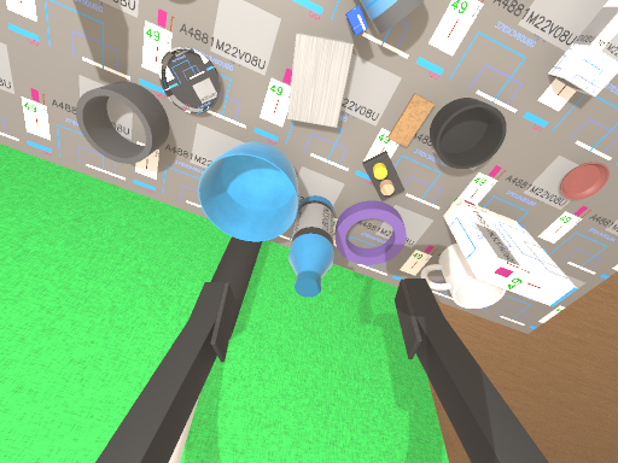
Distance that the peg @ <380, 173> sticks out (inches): 0.6
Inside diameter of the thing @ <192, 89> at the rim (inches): 2.7
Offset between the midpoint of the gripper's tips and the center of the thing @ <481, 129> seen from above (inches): 6.6
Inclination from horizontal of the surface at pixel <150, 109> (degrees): 90
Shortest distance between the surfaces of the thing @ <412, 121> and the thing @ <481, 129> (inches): 0.4
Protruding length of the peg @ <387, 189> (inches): 0.6
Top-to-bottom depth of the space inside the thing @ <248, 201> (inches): 2.5
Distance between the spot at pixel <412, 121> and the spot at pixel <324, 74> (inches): 4.9
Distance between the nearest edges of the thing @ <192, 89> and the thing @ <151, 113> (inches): 0.8
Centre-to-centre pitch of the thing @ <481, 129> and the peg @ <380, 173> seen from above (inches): 4.3
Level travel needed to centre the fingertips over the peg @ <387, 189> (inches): 5.1
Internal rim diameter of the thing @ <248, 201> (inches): 5.0
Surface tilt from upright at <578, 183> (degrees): 90
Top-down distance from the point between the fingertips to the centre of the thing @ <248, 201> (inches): 5.6
